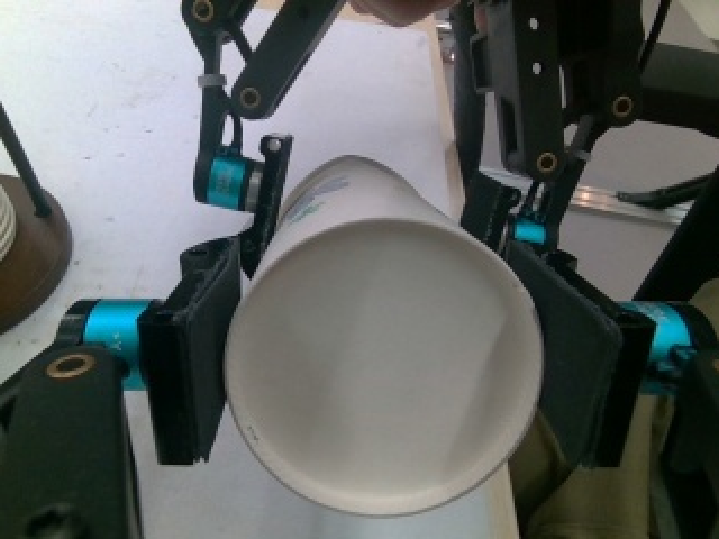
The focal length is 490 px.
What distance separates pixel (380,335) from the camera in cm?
8.0 cm.
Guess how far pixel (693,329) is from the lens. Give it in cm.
7.9 cm.
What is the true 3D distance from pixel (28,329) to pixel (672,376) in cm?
24.0 cm.
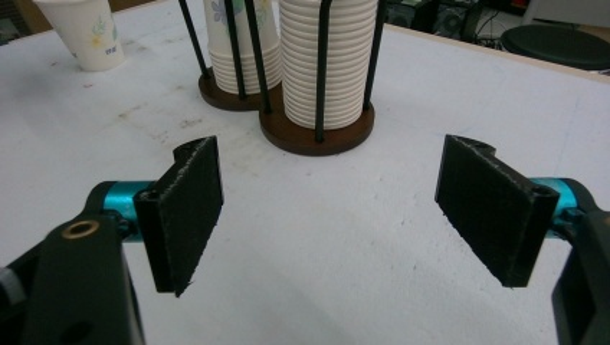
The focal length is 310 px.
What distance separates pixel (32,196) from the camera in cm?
23.8 cm.
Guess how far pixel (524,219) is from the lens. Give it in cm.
7.2 cm.
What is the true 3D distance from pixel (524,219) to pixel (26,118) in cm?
41.8 cm.
